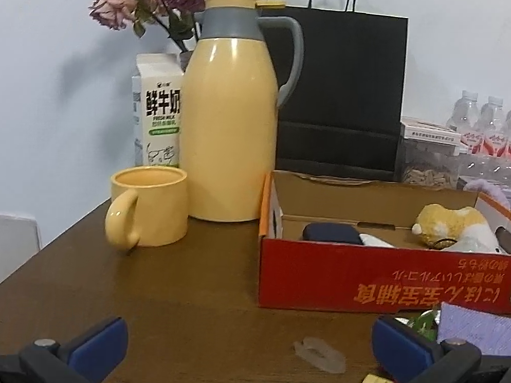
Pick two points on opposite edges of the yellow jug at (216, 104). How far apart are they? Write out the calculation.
Real span ≈ 13.1 cm
Endpoints: (181, 97), (276, 118)
Span in pixels = √((276 − 181)² + (118 − 97)²) = 97 px
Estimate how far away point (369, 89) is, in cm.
57.7
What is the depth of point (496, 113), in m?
0.620
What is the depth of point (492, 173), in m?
0.653
